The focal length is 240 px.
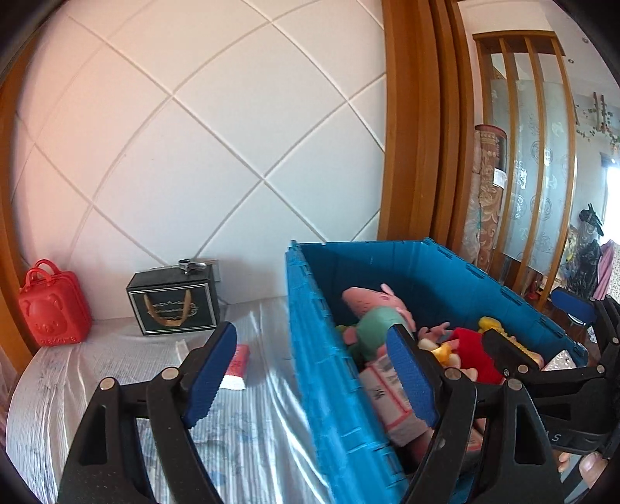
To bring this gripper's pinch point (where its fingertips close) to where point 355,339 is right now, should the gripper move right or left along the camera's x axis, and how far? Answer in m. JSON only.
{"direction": "right", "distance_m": 0.074}

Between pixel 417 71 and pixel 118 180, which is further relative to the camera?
pixel 417 71

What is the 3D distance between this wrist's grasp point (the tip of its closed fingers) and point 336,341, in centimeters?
14.3

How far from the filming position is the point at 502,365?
10.1cm

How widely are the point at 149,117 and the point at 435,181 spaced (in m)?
1.034

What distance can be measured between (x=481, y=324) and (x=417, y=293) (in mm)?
298

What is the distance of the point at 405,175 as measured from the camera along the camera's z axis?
790mm

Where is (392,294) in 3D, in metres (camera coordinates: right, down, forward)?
(0.164, 0.064, 0.445)

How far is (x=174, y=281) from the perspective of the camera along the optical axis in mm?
618

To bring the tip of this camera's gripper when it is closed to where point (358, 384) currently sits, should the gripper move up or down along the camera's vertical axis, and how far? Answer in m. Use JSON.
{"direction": "down", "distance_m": 0.081}

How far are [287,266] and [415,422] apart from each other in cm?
44.2

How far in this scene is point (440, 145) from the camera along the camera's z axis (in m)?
0.784

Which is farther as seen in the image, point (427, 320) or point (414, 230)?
point (414, 230)

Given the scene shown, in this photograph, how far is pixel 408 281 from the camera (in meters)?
0.681

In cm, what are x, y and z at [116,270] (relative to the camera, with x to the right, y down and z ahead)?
(-66.6, 2.8, 62.6)

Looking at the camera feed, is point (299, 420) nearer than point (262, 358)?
Yes

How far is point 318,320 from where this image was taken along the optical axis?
307 millimetres

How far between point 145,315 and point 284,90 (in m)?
0.841

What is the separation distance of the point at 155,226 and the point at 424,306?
0.857m

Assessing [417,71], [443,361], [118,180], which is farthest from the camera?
[417,71]

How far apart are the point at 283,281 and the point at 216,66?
80.8cm

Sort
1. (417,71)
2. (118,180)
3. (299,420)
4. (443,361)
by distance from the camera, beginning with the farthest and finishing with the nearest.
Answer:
(417,71), (118,180), (299,420), (443,361)

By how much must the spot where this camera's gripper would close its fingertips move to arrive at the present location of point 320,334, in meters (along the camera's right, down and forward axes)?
(0.015, 0.057, 0.162)

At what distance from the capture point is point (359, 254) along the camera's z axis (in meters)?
0.619

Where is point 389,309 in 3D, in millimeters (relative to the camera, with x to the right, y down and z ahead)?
(130, 77, 363)

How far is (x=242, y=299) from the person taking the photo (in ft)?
2.825

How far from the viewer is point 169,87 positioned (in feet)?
1.596
